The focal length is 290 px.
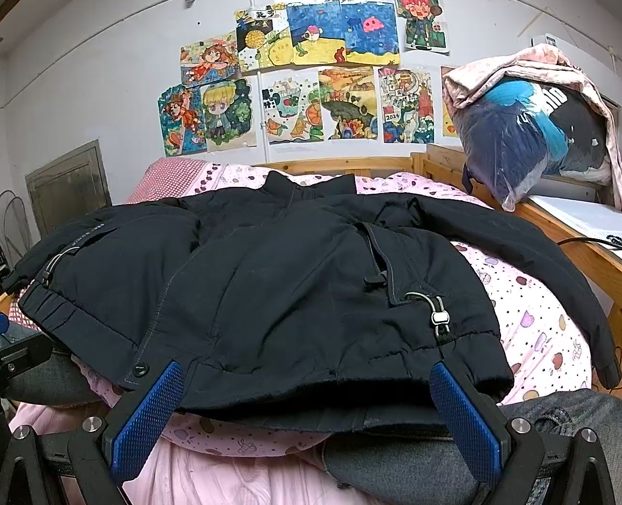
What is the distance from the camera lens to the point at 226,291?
0.777 ft

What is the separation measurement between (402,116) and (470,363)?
136.6 centimetres

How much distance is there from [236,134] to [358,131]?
1.923ft

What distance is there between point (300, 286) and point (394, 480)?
0.202 m

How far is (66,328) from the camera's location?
0.632 feet

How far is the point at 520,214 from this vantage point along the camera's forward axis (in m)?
0.565

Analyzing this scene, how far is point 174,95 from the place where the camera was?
1229 mm

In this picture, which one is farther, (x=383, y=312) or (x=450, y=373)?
(x=383, y=312)

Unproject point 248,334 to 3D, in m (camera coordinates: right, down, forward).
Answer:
(-0.048, 0.062, 0.215)

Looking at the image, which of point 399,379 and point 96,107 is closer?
point 399,379

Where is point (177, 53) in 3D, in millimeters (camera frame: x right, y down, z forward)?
(-663, -1037, 1130)

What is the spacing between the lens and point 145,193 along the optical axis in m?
0.722

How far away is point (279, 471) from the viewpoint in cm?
29.0

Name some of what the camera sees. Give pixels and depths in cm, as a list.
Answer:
- pink spotted quilt (535, 327): 24.5 cm

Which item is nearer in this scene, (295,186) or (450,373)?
(450,373)

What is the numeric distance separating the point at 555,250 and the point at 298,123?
1226mm

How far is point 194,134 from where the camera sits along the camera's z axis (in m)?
1.325

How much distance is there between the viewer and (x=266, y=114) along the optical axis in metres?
1.284
